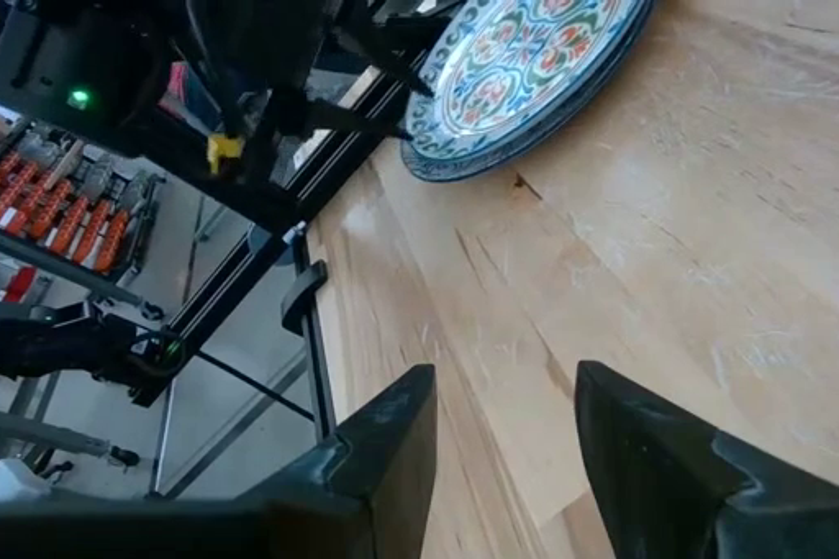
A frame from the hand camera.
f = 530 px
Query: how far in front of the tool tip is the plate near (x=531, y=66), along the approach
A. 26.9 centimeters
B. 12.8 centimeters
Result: A.
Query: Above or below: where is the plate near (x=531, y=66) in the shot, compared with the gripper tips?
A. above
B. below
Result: A.
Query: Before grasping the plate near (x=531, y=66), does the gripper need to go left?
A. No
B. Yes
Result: A.
